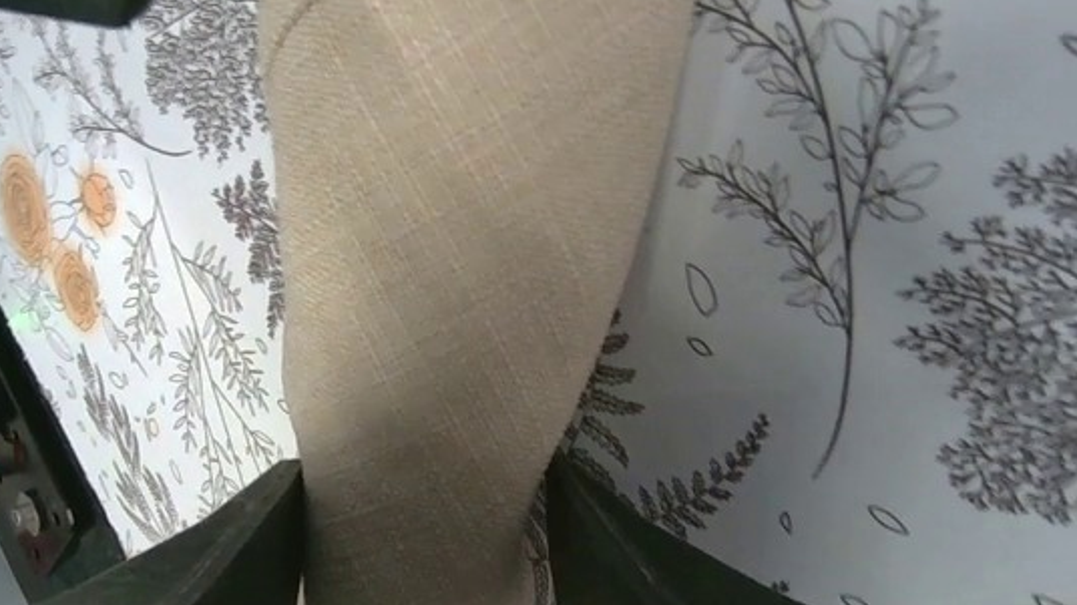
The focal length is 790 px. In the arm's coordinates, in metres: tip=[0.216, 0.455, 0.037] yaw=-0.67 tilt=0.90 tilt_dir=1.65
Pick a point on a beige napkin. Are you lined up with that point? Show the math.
Beige napkin: pixel (473, 45)
Spot straight below the gripper: (429, 478)
Error right in the picture ≈ 0.025 m
Error up in the picture ≈ 0.072 m
Picture right, in the arm's axes = (cos(yaw), sin(yaw)) = (cos(-0.67), sin(-0.67)) = (0.784, -0.621)
Picture up, in the arm's axes = (-sin(yaw), cos(yaw)) = (0.621, 0.784)
Move = error right × picture right + error up × picture up = 0.025 × (0.784, -0.621) + 0.072 × (0.621, 0.784) = (0.064, 0.041) m
Goal = tip + move = (0.216, 0.455) + (0.064, 0.041) = (0.280, 0.496) m
Length of the move = √(0.064² + 0.041²) = 0.076 m
Lined up (within 0.02 m)? 0.076 ≥ 0.02, so no
